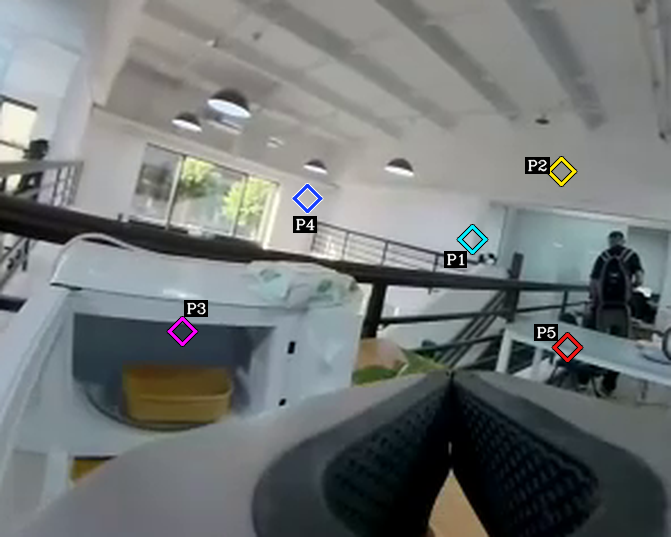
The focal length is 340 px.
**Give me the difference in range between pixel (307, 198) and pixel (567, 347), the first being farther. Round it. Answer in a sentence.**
My estimate is 527 centimeters.

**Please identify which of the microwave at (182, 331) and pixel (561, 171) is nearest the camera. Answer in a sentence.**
It looks like the microwave at (182, 331) is nearer.

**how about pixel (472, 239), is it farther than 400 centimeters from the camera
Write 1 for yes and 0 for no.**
1

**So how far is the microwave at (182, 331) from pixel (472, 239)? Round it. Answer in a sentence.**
I get 578 centimeters.

